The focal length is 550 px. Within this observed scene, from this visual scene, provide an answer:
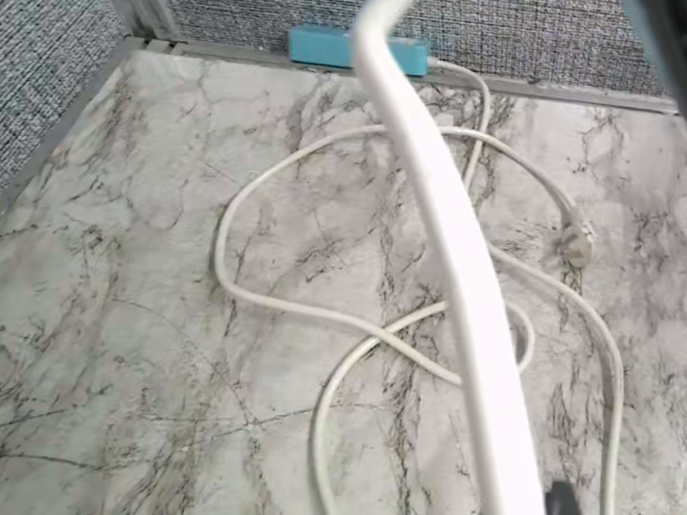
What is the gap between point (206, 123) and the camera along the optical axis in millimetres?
598

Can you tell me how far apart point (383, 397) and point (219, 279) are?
0.524 feet

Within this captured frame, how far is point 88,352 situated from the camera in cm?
49.3

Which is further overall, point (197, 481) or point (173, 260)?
point (173, 260)

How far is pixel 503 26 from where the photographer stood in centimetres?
58.1

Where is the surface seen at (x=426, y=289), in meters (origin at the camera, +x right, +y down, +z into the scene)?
(0.071, 0.025, 0.464)

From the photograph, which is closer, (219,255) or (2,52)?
(219,255)

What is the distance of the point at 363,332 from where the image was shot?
455 mm

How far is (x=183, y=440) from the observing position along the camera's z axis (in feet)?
1.45

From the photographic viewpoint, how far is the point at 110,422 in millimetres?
460

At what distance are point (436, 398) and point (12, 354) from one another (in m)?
0.31

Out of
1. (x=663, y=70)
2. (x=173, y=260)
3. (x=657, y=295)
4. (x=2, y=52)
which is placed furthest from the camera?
(x=2, y=52)

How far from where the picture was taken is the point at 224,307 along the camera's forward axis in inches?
19.29

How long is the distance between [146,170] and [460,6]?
13.66 inches

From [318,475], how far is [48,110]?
1.466ft

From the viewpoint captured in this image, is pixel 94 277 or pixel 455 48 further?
pixel 455 48

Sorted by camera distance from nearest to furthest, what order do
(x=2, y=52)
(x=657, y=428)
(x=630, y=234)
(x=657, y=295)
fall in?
(x=657, y=428) → (x=657, y=295) → (x=630, y=234) → (x=2, y=52)

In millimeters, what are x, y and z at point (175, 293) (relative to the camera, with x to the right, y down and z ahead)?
(-123, 24, 505)

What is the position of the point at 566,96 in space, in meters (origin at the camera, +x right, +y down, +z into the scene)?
(0.252, -0.172, 0.579)

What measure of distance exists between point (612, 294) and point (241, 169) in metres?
0.36

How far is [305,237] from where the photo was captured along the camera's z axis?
51.0cm

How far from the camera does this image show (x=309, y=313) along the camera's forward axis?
0.47 metres

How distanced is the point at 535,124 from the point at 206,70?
0.35m
